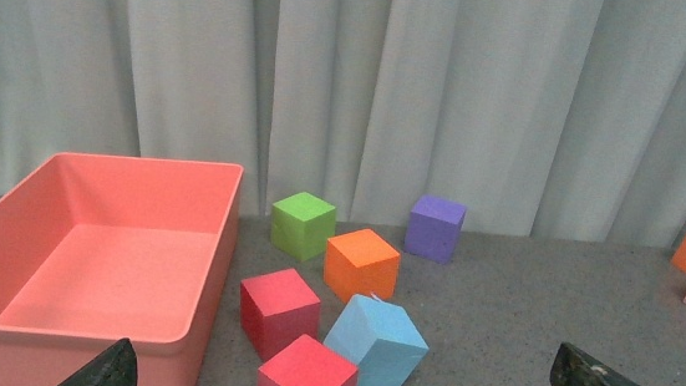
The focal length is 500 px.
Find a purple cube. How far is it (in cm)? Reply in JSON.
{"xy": [437, 219], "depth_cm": 62.5}
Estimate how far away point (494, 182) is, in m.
0.681
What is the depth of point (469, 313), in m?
0.570
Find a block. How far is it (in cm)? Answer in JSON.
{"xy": [308, 381], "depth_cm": 39.2}
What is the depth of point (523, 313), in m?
0.576
